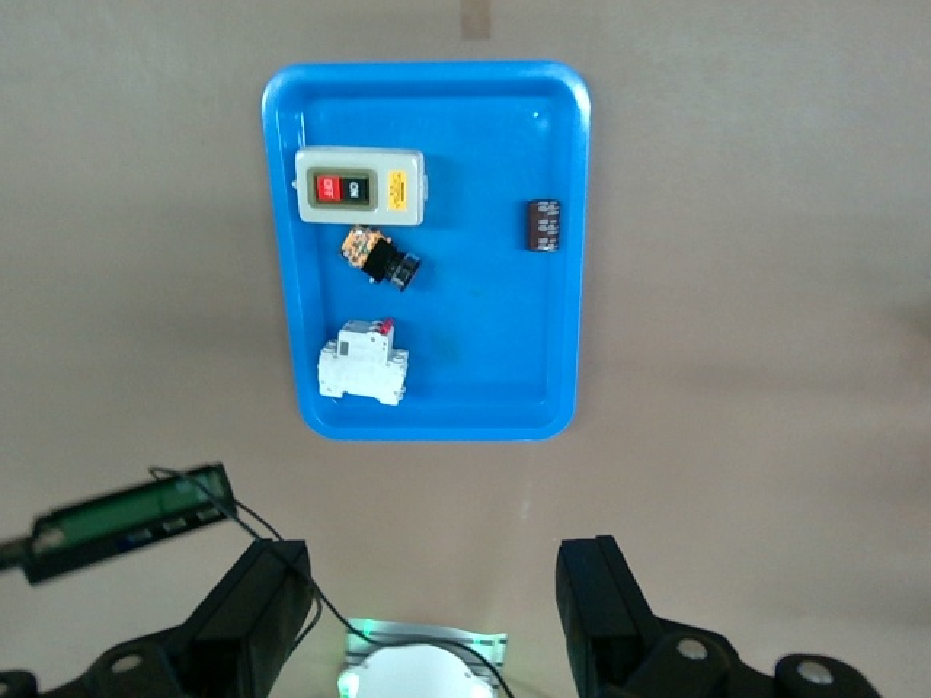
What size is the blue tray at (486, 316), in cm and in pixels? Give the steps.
Real size ~ 32.9 cm
Edge pixels: (426, 63), (426, 438)
Size in the image = 438 - 63 = 375 px
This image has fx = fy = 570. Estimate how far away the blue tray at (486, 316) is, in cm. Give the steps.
Depth = focal length * real size / size in the image = 570 * 32.9 / 375 = 50.0 cm
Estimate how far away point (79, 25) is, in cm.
45.2
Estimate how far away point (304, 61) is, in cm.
45.8
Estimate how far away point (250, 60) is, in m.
0.458
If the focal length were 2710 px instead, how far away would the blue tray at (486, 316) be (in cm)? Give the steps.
Depth = focal length * real size / size in the image = 2710 * 32.9 / 375 = 237.8 cm
